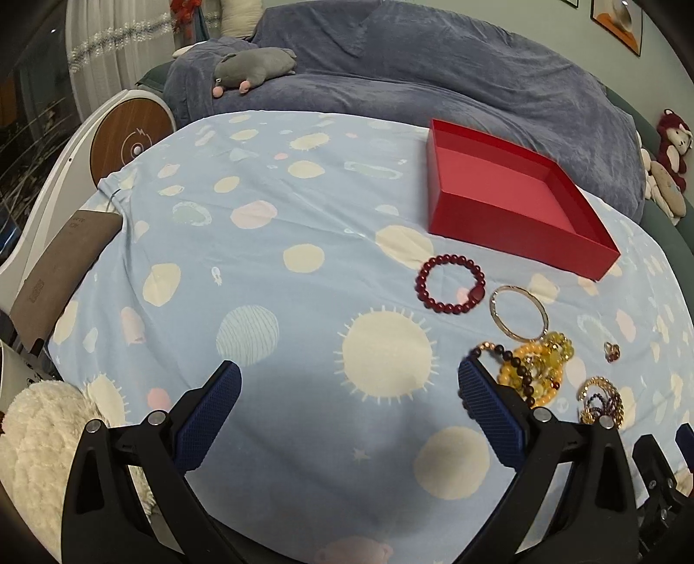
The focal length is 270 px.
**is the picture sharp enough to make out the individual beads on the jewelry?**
yes, it's clear enough to make out many of the individual beads.

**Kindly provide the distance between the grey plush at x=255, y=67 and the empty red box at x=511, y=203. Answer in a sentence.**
I'd say 42.8 inches.

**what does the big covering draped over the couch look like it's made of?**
soft, plush fabric

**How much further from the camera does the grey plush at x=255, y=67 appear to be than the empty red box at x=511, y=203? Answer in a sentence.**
I'd say 19.0 inches.

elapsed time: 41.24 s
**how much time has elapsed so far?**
41.24 s have elapsed.

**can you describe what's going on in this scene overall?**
a table with a light blue patterned cloth has an open red box and several pieces of jewelry on it, mostly bracelets. behind it is a couch with a grey-blue cover and some plush toys, and the black gripper fingers reach in from the bottom of the view.

